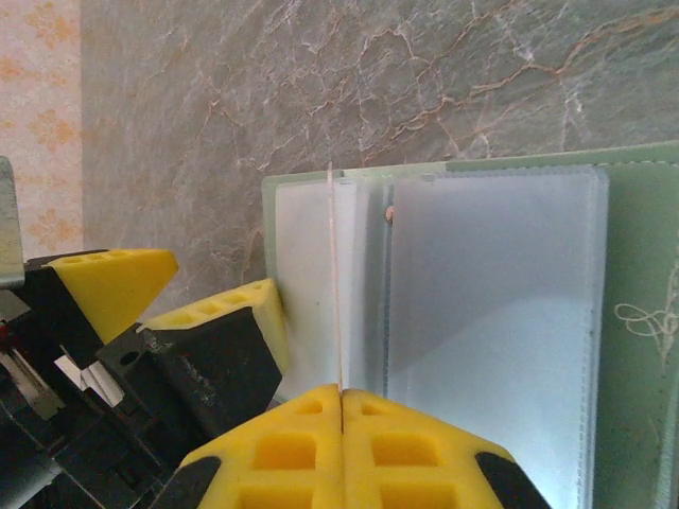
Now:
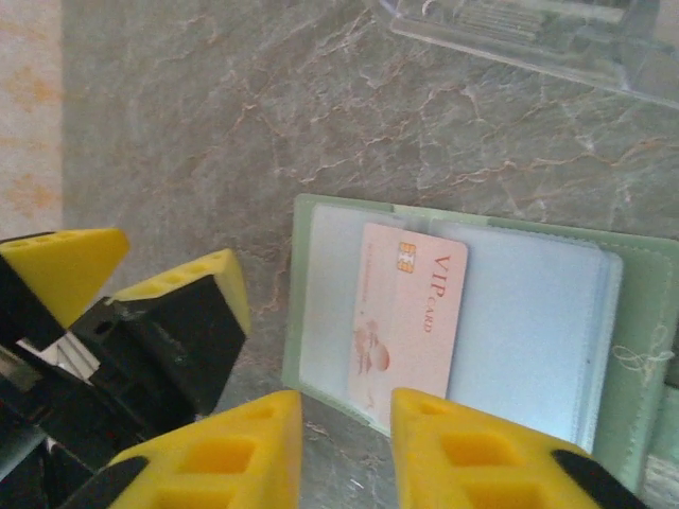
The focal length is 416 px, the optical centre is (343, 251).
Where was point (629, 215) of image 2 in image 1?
[583, 129]
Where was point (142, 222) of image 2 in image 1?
[138, 240]
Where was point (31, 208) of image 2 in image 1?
[55, 241]
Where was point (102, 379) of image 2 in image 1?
moved
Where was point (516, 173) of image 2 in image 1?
[454, 109]
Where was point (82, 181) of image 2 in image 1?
[96, 211]
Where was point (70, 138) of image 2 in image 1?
[87, 171]
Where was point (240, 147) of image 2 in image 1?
[208, 147]
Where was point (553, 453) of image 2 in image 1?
on the gripper
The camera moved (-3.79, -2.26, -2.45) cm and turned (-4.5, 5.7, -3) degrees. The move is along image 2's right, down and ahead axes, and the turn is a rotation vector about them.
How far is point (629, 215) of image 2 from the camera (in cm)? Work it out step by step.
Same point in image 1: (583, 129)
Lens distortion: small
Without the rotation = (583, 129) rotated by (4.5, -5.7, 3) degrees = (542, 111)
Disparity in y = 111 - 215 = -104 px
Pixels from centre = 111 - 251 = -140 px
Depth = (focal length × move down - pixels from centre × move ahead) / disparity = (416 × (-2.26) - (-140) × (-2.45)) / (-104) = (-940.16 - 343) / (-104) = -1283.16 / (-104) = 12.3 cm
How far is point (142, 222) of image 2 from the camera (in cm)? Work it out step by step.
Same point in image 1: (138, 240)
Lens distortion: small
Without the rotation = (138, 240) rotated by (4.5, -5.7, 3) degrees = (84, 193)
Disparity in x = 84 - 142 = -58 px
Pixels from centre = 84 - 343 = -259 px
Depth = (focal length × move right - pixels from centre × move ahead) / disparity = (416 × (-3.79) - (-259) × (-2.45)) / (-58) = (-1576.64 - 634.55) / (-58) = -2211.19 / (-58) = 38.1 cm
